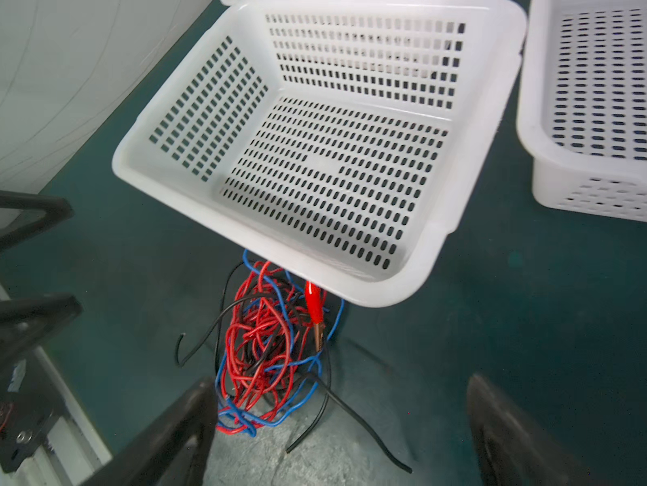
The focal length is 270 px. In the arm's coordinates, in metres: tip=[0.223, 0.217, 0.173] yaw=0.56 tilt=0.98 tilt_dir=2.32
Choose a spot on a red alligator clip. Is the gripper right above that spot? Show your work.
Red alligator clip: at (313, 309)
Going straight down, the gripper lands at: (389, 390)
Gap right in the picture ≈ -0.057 m
Gap up in the picture ≈ 0.059 m
Picture right, in the arm's axes = (cos(yaw), sin(yaw)) = (cos(0.56), sin(0.56)) = (0.847, 0.531)
Picture up, in the arm's axes = (-sin(yaw), cos(yaw)) = (-0.531, 0.847)
Move = gap right · picture right + gap up · picture up = -0.057 · (0.847, 0.531) + 0.059 · (-0.531, 0.847) = (-0.080, 0.020) m
New position = tip + move = (0.223, 0.217) + (-0.080, 0.020) = (0.143, 0.237) m
Distance to move = √((-0.080)² + 0.020²) = 0.082 m
Lined up (within 0.02 m)? 0.082 ≥ 0.02, so no
